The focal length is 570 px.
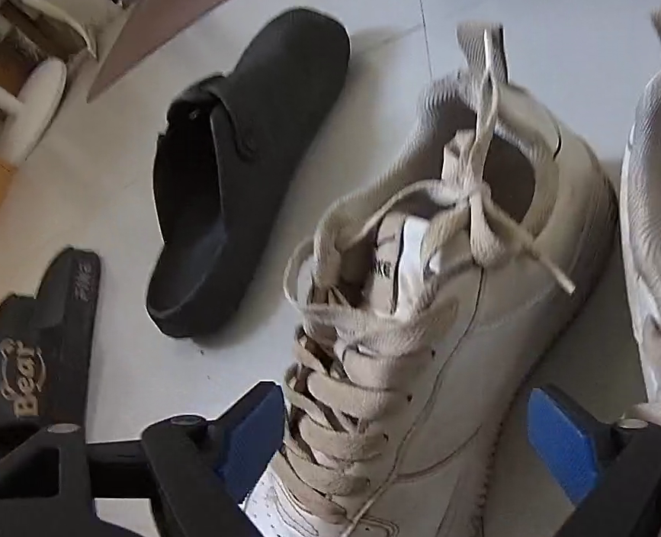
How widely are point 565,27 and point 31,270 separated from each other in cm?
69.2

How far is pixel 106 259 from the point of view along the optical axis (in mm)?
566

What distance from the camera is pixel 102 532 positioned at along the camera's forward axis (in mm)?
61

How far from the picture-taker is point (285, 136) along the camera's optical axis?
0.374 m

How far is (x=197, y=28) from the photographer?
0.758 meters

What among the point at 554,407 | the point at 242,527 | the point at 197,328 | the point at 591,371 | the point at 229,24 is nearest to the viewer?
the point at 242,527

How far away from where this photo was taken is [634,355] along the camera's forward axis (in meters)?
0.215

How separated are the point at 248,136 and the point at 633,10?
0.269 metres

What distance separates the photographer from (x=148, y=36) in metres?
0.885

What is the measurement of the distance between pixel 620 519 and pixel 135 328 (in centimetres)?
45.8

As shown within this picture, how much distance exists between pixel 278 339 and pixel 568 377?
187 mm

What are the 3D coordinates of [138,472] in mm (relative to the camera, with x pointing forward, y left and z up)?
(84, 32, -33)

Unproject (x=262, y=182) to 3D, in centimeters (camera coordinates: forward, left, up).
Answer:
(37.4, 4.6, 5.7)

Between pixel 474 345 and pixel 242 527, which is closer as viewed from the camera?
pixel 242 527

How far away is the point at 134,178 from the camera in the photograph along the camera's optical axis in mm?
617

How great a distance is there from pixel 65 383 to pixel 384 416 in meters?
0.383

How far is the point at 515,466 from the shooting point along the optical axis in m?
0.226

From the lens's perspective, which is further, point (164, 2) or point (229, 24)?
point (164, 2)

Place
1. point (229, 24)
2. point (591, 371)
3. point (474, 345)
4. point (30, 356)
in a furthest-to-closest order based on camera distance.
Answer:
point (229, 24) > point (30, 356) > point (591, 371) > point (474, 345)

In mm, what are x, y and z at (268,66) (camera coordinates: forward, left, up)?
(368, 45, 136)

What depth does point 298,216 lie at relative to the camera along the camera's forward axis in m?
0.406

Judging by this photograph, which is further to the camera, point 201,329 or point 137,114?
point 137,114

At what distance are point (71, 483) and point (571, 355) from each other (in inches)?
8.54
